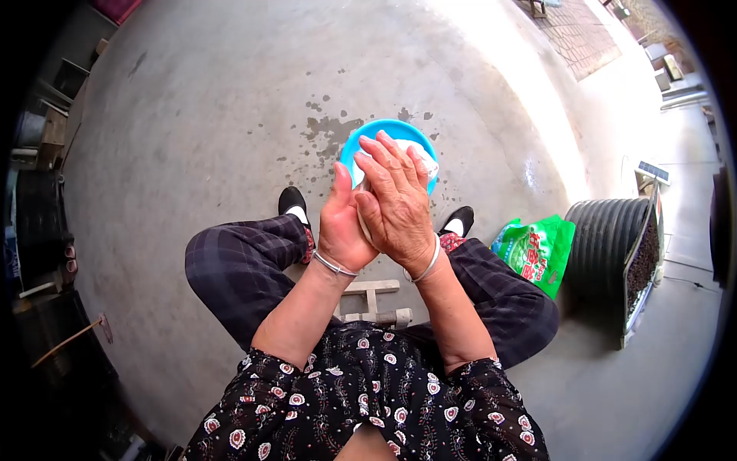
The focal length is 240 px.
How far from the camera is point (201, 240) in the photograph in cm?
25.1

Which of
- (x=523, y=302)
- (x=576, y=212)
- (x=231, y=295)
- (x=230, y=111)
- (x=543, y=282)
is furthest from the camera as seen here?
(x=576, y=212)

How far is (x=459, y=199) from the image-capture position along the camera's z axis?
728mm

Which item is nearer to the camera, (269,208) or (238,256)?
(238,256)

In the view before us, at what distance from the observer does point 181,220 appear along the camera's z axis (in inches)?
26.35

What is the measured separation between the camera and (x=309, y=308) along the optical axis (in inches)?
10.57

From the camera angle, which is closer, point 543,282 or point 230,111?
point 543,282

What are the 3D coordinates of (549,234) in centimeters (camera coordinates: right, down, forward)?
(48.9, 1.4, 50.2)

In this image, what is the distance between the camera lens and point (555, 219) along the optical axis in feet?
1.65

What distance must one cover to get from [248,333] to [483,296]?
0.44 meters

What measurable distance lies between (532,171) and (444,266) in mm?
771

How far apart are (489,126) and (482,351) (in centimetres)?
74.6

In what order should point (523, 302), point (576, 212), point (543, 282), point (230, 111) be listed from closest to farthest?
1. point (523, 302)
2. point (543, 282)
3. point (230, 111)
4. point (576, 212)

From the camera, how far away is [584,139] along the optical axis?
2.531 feet

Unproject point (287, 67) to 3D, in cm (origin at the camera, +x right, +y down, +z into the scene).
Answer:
(-27.3, -55.0, 64.0)

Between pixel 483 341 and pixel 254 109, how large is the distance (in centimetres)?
86.1

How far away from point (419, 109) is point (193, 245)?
72.6cm

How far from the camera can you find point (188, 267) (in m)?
0.25

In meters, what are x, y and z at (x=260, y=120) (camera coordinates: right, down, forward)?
(-0.351, -0.352, 0.659)

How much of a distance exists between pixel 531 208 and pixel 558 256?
35.9cm

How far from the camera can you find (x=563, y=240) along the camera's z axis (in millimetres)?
460

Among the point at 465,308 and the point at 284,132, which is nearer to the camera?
the point at 465,308

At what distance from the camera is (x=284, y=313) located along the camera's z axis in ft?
0.90
